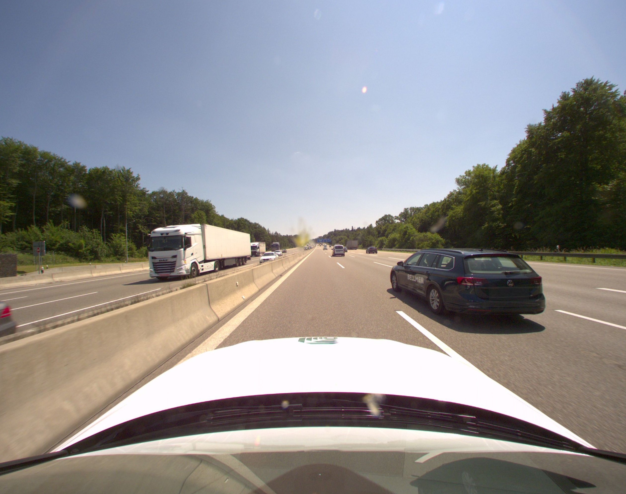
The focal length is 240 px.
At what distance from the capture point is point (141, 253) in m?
61.8

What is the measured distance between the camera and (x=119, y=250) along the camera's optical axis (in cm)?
5667

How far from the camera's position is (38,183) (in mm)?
64397

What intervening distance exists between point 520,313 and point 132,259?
71775mm

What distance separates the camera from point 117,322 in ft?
9.19

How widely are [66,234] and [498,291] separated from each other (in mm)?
69643

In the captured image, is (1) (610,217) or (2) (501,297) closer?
(2) (501,297)

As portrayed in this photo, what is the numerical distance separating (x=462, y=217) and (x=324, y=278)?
48.0m

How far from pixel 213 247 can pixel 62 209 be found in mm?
81670

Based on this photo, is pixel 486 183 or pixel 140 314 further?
pixel 486 183

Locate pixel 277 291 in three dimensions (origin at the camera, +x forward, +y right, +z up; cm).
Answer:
(851, -124, -153)

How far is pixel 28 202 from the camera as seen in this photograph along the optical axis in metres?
65.5

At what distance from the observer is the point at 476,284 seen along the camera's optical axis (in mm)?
3950

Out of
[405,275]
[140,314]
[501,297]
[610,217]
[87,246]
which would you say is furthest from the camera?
[87,246]

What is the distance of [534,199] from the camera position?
34.4 metres

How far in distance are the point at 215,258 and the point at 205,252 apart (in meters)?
1.75

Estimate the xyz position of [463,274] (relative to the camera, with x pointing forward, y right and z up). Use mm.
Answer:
(4432, 2761, -495)

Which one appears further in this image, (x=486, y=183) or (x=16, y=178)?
(x=16, y=178)

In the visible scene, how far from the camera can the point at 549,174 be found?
29737mm

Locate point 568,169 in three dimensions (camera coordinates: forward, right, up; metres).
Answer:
(28.42, 30.28, 9.05)

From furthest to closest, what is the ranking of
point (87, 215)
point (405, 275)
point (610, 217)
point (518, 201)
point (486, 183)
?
point (87, 215) → point (486, 183) → point (518, 201) → point (610, 217) → point (405, 275)

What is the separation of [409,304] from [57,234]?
6922 cm

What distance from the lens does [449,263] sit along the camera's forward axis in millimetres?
5114
